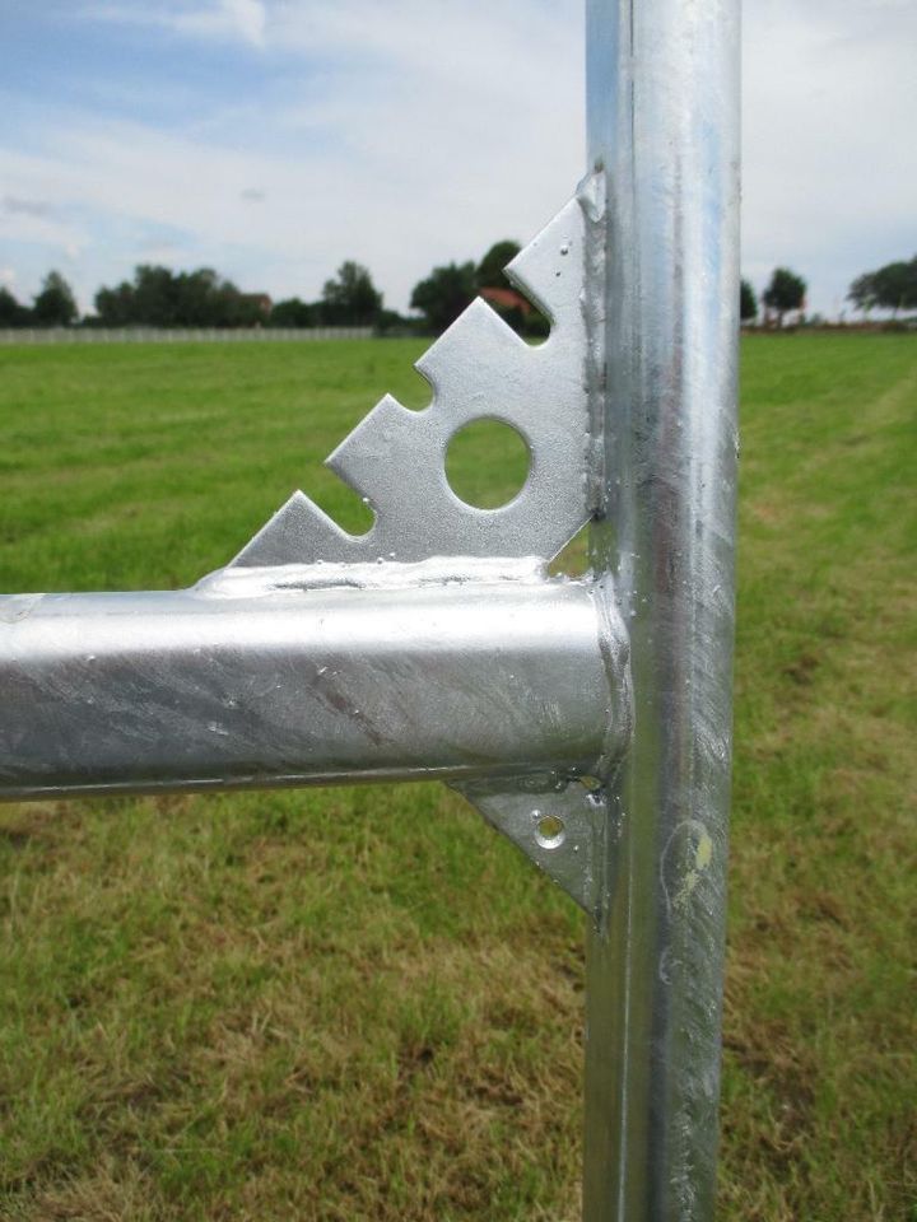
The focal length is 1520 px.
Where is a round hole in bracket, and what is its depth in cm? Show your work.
Pixel: (487, 463)
Edges: (484, 508), (490, 416)
Size in the image = sqrt((490 - 484)^2 + (508 - 416)^2) = 92 px
Actual size: about 3.0 cm
Distance from the camera = focal length * actual size / size in the image = 1520 * 3.0 / 92 = 49.6 cm
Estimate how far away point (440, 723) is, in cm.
14.2
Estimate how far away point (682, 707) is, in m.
0.144
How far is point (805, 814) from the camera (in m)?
0.262
